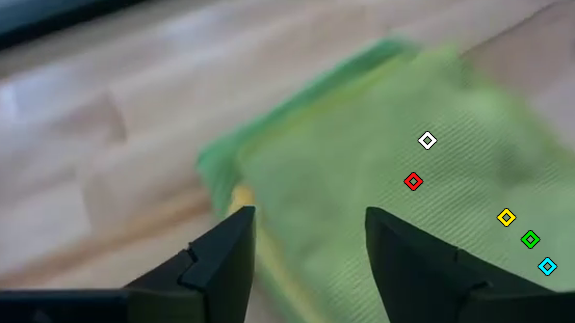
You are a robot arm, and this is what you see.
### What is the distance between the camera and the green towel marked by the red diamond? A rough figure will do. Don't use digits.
One hundred fifty-three millimetres

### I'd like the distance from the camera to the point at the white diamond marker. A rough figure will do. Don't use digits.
One hundred fifty-seven millimetres

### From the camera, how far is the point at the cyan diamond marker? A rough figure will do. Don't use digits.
One hundred forty-eight millimetres

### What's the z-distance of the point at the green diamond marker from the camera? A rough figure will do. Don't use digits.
One hundred fifty-one millimetres

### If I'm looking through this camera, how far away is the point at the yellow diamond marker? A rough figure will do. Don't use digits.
One hundred fifty-three millimetres

